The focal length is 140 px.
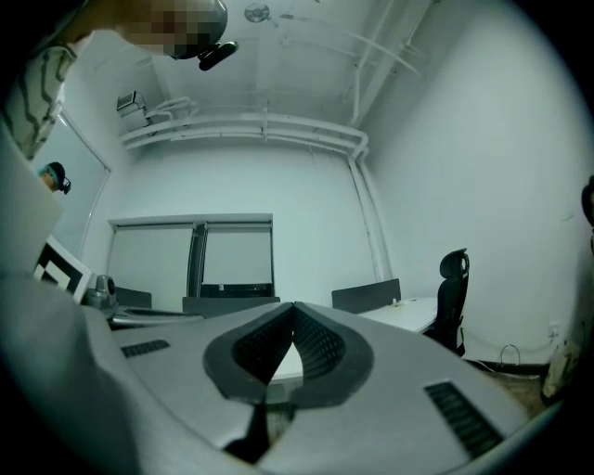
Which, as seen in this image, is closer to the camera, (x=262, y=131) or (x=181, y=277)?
(x=181, y=277)

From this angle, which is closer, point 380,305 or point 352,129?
point 380,305

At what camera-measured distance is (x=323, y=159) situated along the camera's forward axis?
1835mm

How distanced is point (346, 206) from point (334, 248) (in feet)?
1.864

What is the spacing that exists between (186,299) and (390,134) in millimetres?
2890

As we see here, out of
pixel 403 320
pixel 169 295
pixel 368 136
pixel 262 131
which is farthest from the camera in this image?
pixel 368 136

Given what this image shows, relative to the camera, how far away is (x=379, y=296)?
1169 mm

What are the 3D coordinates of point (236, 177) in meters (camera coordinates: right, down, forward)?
(-0.664, -0.639, 1.448)

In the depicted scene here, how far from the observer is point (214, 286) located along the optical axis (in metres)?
1.206

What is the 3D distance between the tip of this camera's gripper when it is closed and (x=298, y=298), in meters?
1.165

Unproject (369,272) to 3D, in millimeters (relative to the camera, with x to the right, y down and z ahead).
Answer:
(796, 404, 1382)

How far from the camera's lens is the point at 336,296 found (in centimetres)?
111.0

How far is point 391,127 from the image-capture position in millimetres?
1410

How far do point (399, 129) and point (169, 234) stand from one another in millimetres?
3000

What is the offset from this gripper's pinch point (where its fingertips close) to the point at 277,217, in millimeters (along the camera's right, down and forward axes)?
(-176, -222, 1270)

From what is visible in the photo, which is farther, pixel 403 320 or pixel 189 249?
pixel 189 249

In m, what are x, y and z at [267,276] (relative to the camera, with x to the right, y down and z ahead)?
(-0.274, 0.418, 1.345)

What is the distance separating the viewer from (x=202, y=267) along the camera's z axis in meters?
1.235

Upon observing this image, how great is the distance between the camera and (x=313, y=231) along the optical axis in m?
1.405

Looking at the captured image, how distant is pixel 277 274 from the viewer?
3.916 feet

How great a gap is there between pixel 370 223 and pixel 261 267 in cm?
133.0

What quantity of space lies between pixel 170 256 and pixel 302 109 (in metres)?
2.666

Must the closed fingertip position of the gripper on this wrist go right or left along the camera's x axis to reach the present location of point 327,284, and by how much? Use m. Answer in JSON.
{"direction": "right", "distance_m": 0.301}

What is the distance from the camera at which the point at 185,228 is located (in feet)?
4.216

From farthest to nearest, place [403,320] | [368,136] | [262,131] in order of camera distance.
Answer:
[368,136], [262,131], [403,320]

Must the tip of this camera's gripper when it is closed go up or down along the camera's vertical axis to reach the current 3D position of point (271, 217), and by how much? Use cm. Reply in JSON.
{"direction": "up", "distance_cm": 23.0}

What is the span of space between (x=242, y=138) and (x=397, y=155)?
206.8 cm
